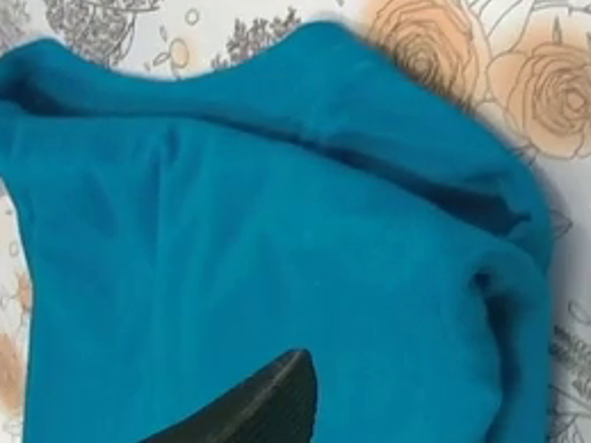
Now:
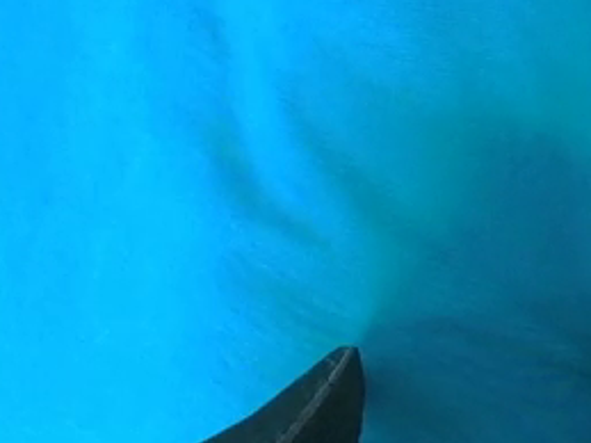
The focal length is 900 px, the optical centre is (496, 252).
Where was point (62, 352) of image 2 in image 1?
out of view
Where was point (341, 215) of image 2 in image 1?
out of view
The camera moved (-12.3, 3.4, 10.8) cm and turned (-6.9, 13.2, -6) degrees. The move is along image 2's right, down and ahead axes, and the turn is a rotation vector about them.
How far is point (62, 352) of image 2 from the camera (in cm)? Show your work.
Match in image 1: out of view, so can't triangulate
Depth ≈ 18.7 cm
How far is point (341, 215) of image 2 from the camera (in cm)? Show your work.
Match in image 1: out of view, so can't triangulate
Depth ≈ 15.1 cm
